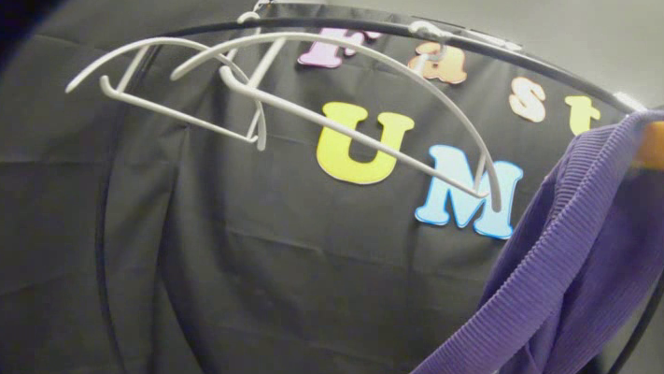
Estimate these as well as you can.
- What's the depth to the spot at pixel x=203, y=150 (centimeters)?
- about 98.9 cm
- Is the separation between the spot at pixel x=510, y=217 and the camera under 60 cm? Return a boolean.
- false
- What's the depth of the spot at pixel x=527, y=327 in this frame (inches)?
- about 3.6 in
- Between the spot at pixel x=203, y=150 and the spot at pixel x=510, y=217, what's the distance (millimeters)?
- about 1100 mm
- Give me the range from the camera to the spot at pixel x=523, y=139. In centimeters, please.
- about 91.2 cm
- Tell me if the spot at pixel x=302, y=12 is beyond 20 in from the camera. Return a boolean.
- true
